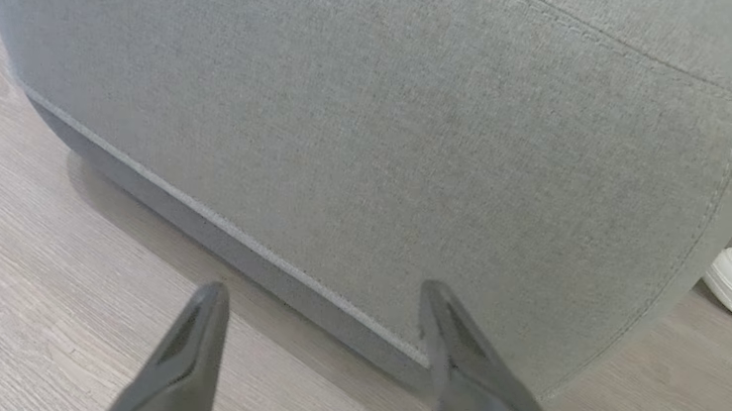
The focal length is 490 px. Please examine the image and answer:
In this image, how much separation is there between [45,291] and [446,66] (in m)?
0.392

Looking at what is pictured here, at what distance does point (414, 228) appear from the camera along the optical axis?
27.6cm

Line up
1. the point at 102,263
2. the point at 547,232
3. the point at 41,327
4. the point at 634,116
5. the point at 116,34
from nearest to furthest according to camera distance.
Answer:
the point at 634,116 < the point at 547,232 < the point at 116,34 < the point at 41,327 < the point at 102,263

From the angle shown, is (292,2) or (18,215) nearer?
(292,2)

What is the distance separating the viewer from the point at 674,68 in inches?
8.58

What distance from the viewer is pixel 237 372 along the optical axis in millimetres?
405

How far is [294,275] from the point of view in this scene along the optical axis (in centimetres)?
35.0

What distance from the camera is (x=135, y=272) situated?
44.6cm

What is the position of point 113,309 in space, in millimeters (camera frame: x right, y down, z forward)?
(-227, 93, 413)

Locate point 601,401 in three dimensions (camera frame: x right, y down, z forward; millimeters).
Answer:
(245, 204, 499)

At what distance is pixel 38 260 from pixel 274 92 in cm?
31.5

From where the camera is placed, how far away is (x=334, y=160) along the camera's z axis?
0.918 feet

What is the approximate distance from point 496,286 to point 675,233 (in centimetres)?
9.0

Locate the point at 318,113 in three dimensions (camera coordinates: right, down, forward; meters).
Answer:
(-0.027, -0.051, 0.270)

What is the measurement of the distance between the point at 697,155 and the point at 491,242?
0.099m

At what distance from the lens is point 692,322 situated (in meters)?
0.636

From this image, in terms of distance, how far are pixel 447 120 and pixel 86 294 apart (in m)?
0.361

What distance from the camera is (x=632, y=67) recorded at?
0.217 metres

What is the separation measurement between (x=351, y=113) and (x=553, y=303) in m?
0.153

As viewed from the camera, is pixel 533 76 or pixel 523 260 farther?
pixel 523 260

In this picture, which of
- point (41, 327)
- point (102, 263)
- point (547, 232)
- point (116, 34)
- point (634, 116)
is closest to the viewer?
point (634, 116)

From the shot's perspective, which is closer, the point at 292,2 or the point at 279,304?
the point at 292,2

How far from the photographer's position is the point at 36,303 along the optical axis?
395 millimetres
